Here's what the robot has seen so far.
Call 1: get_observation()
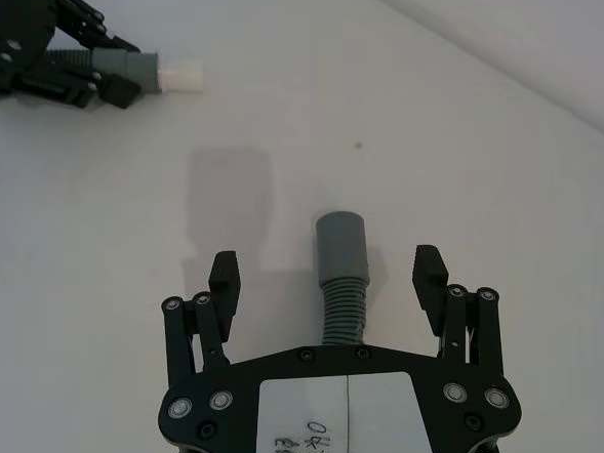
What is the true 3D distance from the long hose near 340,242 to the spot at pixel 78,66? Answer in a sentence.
The segment joining the long hose near 340,242 and the spot at pixel 78,66 has a length of 7.8 inches.

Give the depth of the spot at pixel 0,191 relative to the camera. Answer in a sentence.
From the viewpoint of this photo, the spot at pixel 0,191 is 10.1 inches away.

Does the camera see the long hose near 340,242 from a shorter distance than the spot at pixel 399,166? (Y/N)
Y

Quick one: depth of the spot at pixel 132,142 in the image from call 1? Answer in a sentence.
From where the picture was taken, the spot at pixel 132,142 in the image from call 1 is about 11.2 inches away.

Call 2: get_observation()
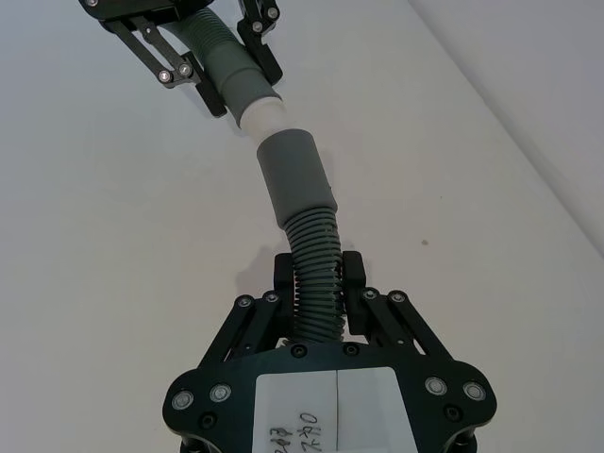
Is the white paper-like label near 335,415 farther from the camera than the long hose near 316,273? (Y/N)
N

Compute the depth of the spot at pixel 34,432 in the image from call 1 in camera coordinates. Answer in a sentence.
From where the picture was taken, the spot at pixel 34,432 in the image from call 1 is about 8.2 inches away.

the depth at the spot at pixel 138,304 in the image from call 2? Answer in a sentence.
The estimated depth of the spot at pixel 138,304 in the image from call 2 from the camera is 10.2 inches.

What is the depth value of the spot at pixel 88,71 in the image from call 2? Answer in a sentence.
By my estimate, the spot at pixel 88,71 in the image from call 2 is 12.5 inches from the camera.

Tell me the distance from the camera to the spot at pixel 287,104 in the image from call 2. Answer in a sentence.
The estimated depth of the spot at pixel 287,104 in the image from call 2 from the camera is 13.6 inches.

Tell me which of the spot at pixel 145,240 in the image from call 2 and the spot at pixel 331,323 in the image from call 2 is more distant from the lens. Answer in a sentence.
Ranking the spot at pixel 145,240 in the image from call 2 and the spot at pixel 331,323 in the image from call 2 by depth, the farther comes out as the spot at pixel 145,240 in the image from call 2.

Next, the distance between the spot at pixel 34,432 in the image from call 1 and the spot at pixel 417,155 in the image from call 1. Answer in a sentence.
The 3D distance between the spot at pixel 34,432 in the image from call 1 and the spot at pixel 417,155 in the image from call 1 comes to 11.9 inches.

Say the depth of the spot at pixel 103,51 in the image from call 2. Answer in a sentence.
The estimated depth of the spot at pixel 103,51 in the image from call 2 from the camera is 12.9 inches.

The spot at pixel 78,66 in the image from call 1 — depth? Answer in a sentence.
The spot at pixel 78,66 in the image from call 1 appears at a camera distance of 10.0 inches.

